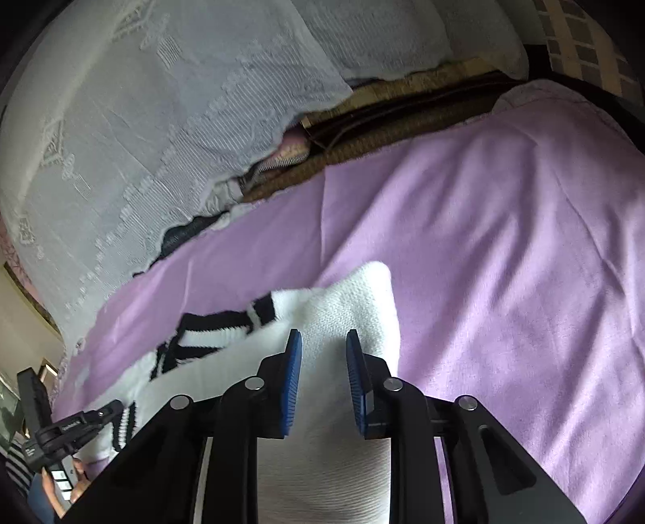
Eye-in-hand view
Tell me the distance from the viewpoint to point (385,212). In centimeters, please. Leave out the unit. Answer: 21.1
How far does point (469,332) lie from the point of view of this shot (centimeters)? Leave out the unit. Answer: 12.6
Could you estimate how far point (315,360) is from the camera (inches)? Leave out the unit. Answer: 5.1
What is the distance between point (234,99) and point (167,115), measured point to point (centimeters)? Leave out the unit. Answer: 16.4
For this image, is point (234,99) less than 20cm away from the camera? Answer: No.
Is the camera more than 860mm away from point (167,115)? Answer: No.
